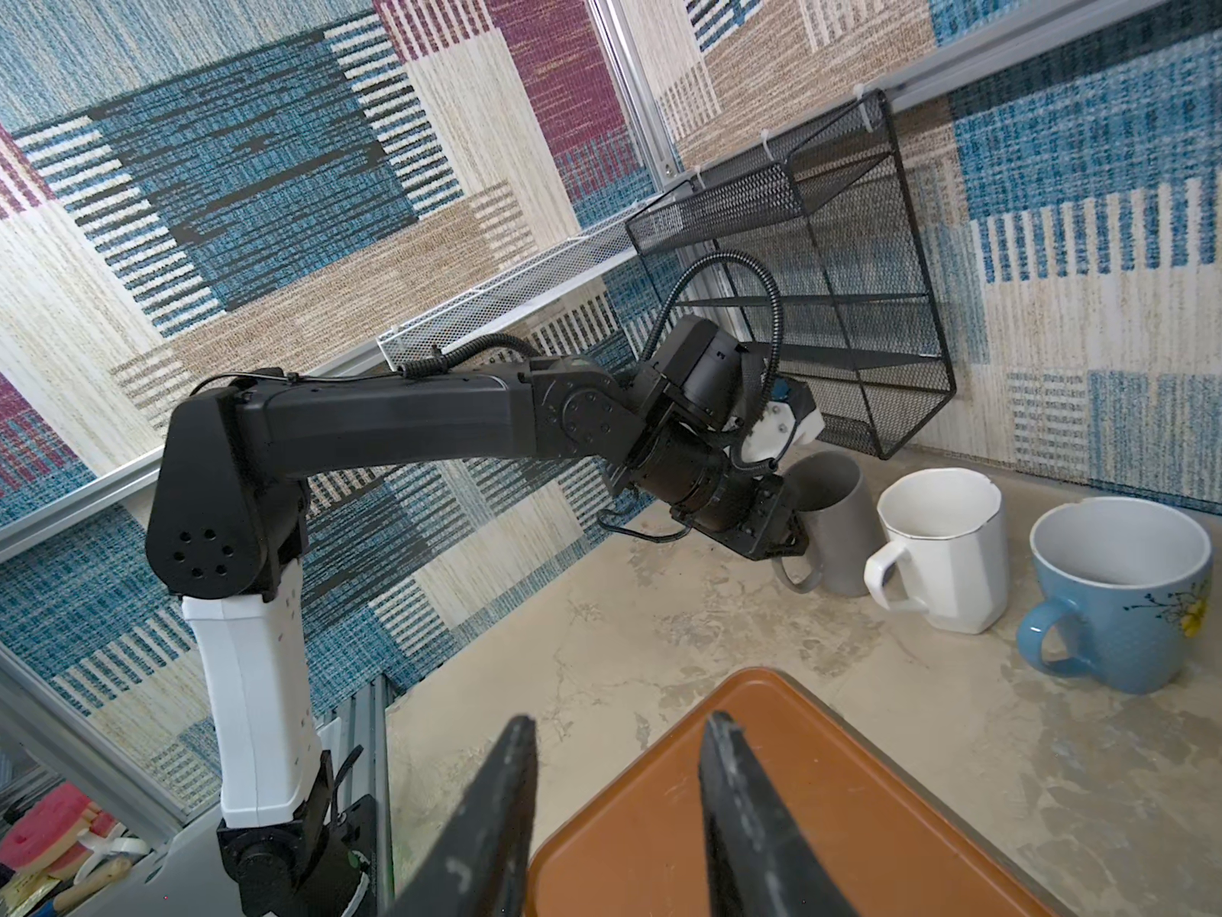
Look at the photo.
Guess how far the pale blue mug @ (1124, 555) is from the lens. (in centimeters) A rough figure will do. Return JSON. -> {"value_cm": 35}
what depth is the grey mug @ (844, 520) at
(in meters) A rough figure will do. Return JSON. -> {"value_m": 0.46}
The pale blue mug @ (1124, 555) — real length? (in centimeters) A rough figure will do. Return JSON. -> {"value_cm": 12}
